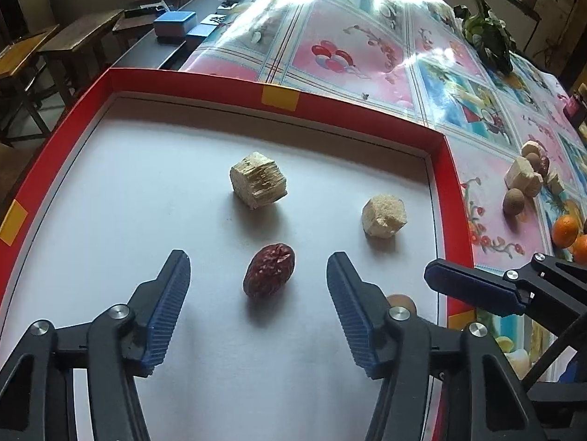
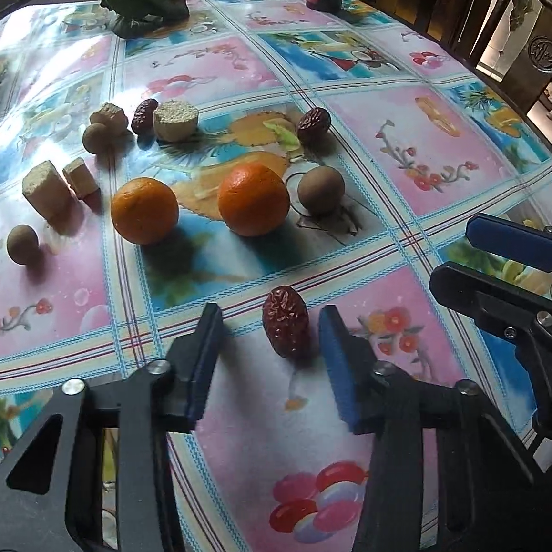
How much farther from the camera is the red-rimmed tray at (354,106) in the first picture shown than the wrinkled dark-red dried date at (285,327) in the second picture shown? 2.6 inches
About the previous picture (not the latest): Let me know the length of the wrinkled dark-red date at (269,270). 1.2 inches
